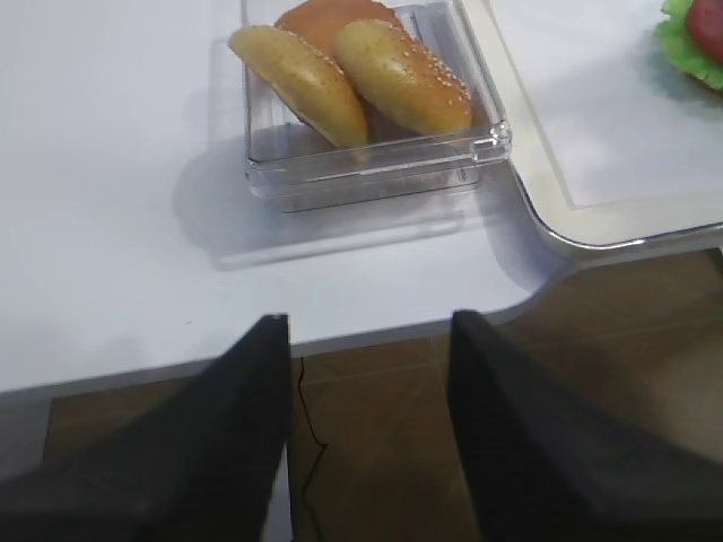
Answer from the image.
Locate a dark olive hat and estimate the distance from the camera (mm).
No dark olive hat in view, so I can't say.
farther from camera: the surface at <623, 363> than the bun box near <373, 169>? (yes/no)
Yes.
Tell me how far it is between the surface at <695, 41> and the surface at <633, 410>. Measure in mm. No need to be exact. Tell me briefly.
roughly 886 mm
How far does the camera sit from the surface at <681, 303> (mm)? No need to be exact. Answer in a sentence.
The depth is 1192 mm.
